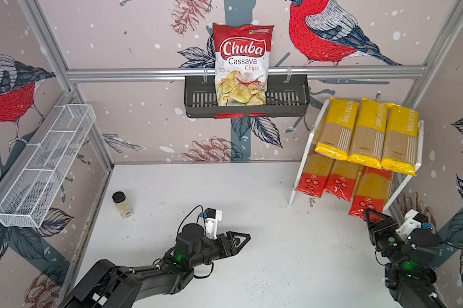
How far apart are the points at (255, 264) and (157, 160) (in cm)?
65.1
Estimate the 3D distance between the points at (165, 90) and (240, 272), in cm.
69.5
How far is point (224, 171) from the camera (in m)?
1.269
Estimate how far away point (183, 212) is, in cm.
107.5
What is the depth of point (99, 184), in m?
1.218
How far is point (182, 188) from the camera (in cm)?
114.5
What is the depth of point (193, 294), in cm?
87.4
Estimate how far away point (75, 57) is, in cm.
92.7
